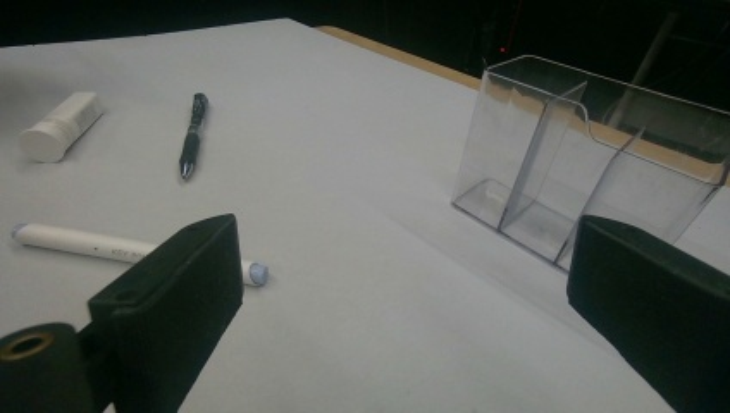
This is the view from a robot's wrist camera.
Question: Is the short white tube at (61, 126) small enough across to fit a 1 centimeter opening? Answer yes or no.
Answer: no

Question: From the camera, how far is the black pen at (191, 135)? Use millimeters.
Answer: roughly 311 millimeters

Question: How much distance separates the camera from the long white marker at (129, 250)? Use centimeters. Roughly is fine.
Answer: roughly 21 centimeters

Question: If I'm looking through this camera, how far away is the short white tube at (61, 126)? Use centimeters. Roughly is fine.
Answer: roughly 28 centimeters

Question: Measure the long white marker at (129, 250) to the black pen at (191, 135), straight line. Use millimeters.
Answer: roughly 135 millimeters

